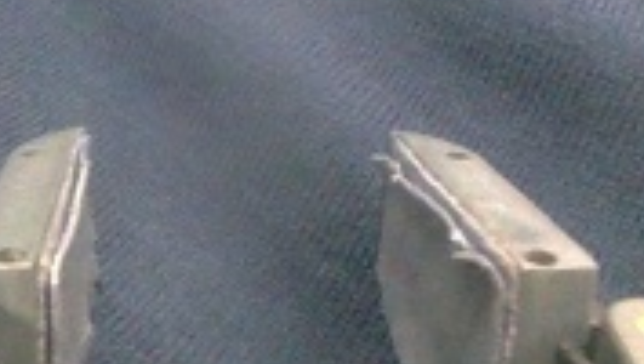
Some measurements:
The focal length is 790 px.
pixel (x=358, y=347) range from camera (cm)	13
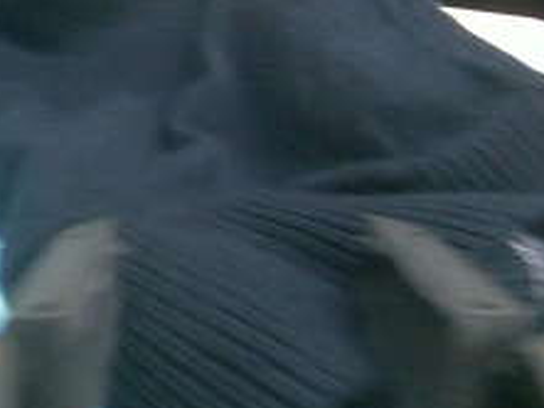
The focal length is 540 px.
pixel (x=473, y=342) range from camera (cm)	7
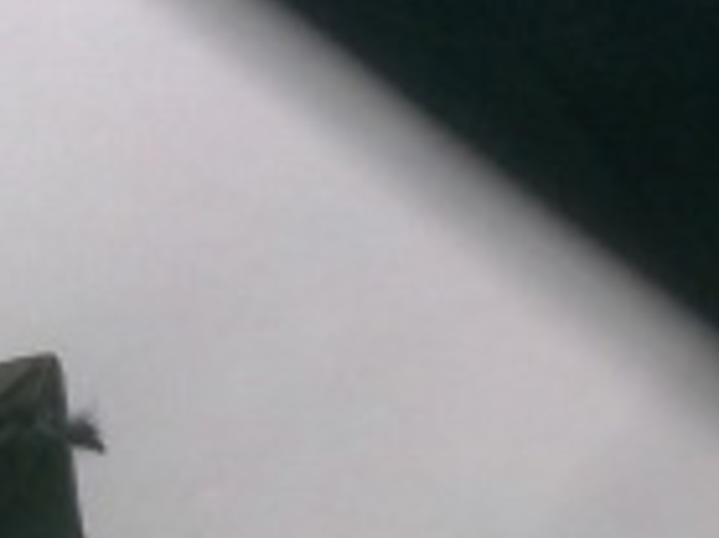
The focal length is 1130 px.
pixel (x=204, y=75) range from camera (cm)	22
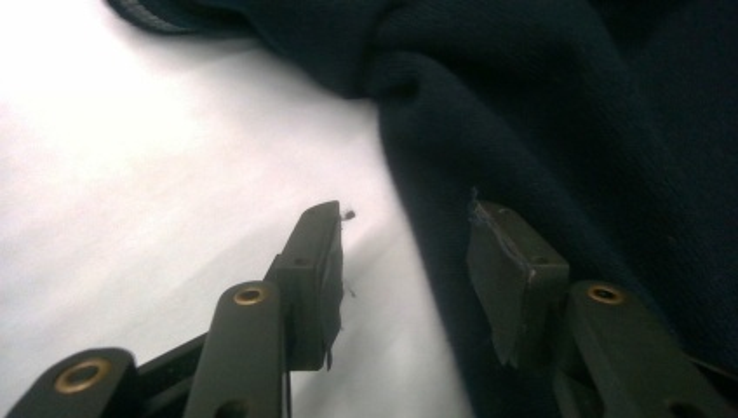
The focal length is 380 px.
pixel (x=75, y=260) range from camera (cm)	12
